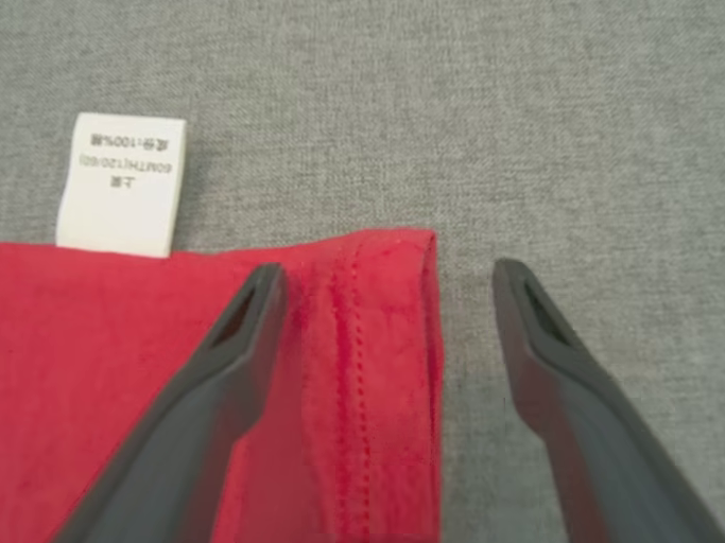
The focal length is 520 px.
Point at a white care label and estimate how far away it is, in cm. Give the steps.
Location: (121, 192)
Endpoints: (113, 251), (129, 115)
Apparent size = √((129 − 113)² + (251 − 115)²) = 137 px
True size ≈ 3.1 cm
Depth = focal length × true size ÷ apparent size = 520 × 3.1 ÷ 137 = 11.8 cm
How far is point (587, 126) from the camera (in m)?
0.123
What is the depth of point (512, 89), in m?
0.127
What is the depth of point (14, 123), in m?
0.140
